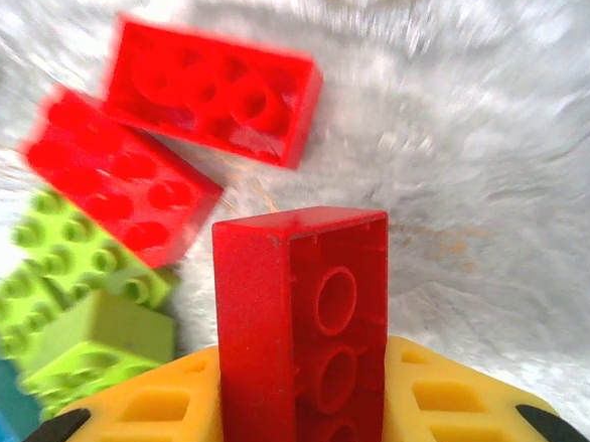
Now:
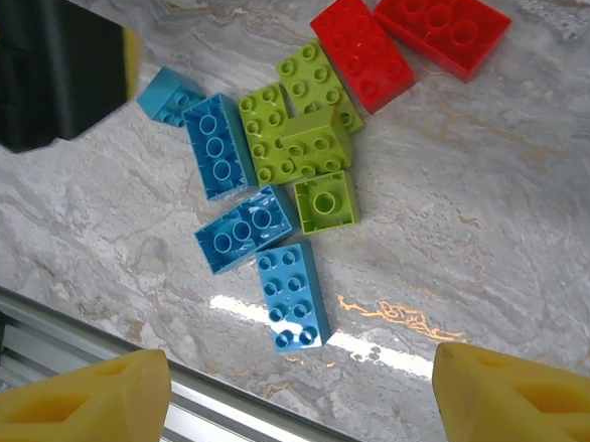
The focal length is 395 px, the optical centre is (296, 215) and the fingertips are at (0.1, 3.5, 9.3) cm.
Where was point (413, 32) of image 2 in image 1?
[172, 124]
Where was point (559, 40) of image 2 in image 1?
[404, 59]
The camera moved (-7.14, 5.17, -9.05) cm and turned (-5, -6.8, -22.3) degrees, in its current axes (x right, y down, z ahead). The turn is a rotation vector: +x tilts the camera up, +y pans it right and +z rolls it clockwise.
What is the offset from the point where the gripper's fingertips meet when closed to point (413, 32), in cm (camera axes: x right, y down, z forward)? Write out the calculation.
Same point in image 1: (172, 124)
Lens distortion: small
Corrected for the turn = (172, 124) rotated by (5, 6.8, 22.3) degrees = (268, 58)
Shift in x = 268 - 413 = -145 px
Pixels from centre = 268 - 296 = -28 px
Depth = (focal length · move right - pixels from centre · move ahead) / shift = (395 · (-7.14) - (-28) · (-9.05)) / (-145) = (-2820.3 - 253.4) / (-145) = -3073.7 / (-145) = 21.2 cm
Right of the camera = (x - centre x) · depth / focal length = (413 - 296) · 21.2 / 395 = 6.3 cm
Down from the camera = (y - centre y) · depth / focal length = (32 - 215) · 21.2 / 395 = -9.8 cm
Offset = (right, down, depth) - fingertips = (6.3, -9.8, 21.2) - (0.1, 3.5, 9.3) = (6.2, -13.3, 11.9) cm
Between the fingers? no
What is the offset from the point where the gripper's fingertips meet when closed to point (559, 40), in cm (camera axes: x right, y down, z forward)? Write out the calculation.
Same point in image 1: (404, 59)
Lens distortion: small
Corrected for the turn = (404, 59) rotated by (5, 6.8, 22.3) degrees = (524, 77)
Shift in y = 77 - 40 = 37 px
Pixels from centre = 77 - 215 = -138 px
Depth = (focal length · move down - pixels from centre · move ahead) / shift = (395 · 5.17 - (-138) · (-9.05)) / 37 = (2042.15 - 1248.9) / 37 = 793.25 / 37 = 21.4 cm
Right of the camera ≈ 14.5 cm
Down from the camera ≈ -9.6 cm
Offset = (right, down, depth) - fingertips = (14.5, -9.6, 21.4) - (0.1, 3.5, 9.3) = (14.4, -13.1, 12.1) cm
Between the fingers? no
